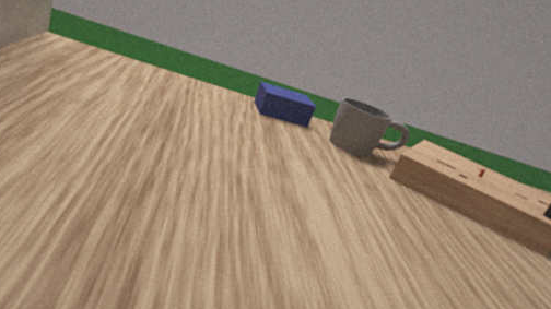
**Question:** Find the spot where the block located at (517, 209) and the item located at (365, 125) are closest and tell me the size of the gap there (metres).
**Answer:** 0.013 metres

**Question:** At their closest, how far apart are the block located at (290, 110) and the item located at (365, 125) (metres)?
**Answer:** 0.032 metres

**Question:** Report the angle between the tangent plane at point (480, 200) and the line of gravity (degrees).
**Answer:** 0°

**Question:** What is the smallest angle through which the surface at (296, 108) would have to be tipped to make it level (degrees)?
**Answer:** 89°

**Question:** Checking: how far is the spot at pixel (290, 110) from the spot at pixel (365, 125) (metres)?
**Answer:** 0.111 metres

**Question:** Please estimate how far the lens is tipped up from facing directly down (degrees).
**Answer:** 72°

